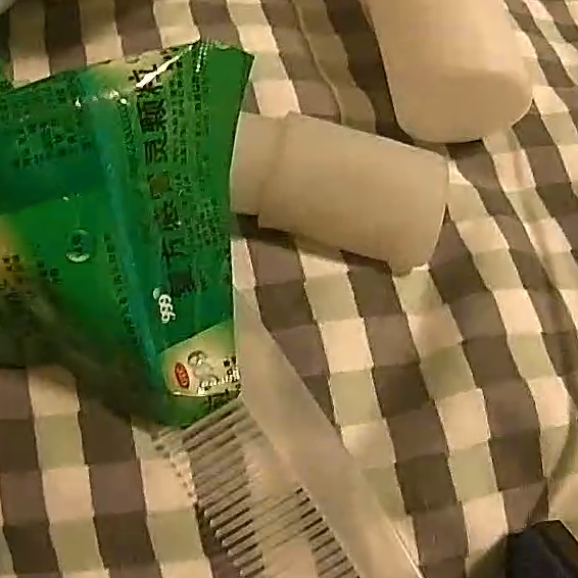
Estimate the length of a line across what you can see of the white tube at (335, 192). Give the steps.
True size ≈ 2.3 cm
Endpoints: (320, 243), (354, 130)
Size in pixels = √((354 - 320)² + (243 - 130)²) = 118 px
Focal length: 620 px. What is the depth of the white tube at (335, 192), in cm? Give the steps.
Depth = focal length × true size / size in pixels = 620 × 2.3 / 118 = 12.1 cm
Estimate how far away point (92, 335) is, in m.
0.098
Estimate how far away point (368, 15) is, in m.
0.146
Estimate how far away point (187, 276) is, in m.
0.101
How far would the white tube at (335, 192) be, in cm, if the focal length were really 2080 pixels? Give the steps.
Depth = focal length × true size / size in pixels = 2080 × 2.3 / 118 = 40.5 cm
